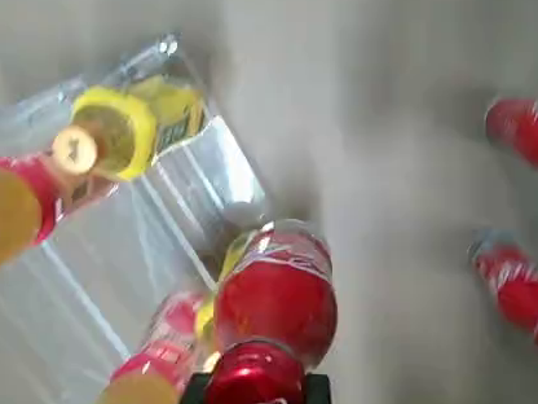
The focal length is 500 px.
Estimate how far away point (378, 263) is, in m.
0.56
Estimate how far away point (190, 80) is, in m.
0.51
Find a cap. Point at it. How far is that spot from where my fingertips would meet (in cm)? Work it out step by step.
Where the fingertips would meet: at (261, 399), depth: about 15.6 cm
Cap: at (255, 396), depth: about 13.2 cm
Forward = object depth - fingertip depth = 13.2 - 15.6 = -2.4 cm
Right of the fingertips: about 0.0 cm
Down from the fingertips: about -0.9 cm
Straight-line distance = sqrt(forward^2 + right^2 + down^2) = sqrt((-2.4)^2 + 0.0^2 + (-0.9)^2) = 2.6 cm
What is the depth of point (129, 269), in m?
0.59
